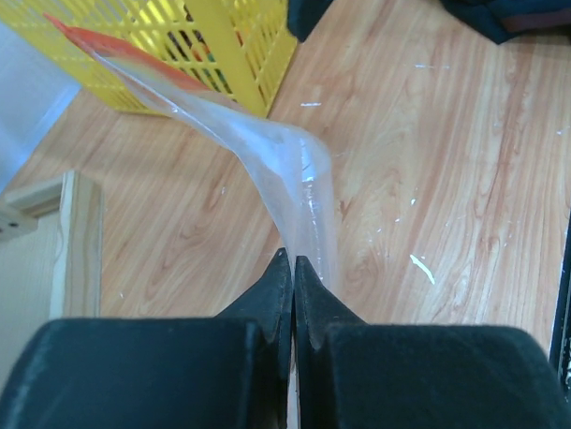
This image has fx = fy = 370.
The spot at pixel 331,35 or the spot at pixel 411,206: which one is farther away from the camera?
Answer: The spot at pixel 331,35
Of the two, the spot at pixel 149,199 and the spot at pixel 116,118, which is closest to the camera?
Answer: The spot at pixel 149,199
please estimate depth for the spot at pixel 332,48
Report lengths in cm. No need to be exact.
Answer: 50 centimetres
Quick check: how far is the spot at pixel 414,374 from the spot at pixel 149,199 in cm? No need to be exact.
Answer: 47 centimetres
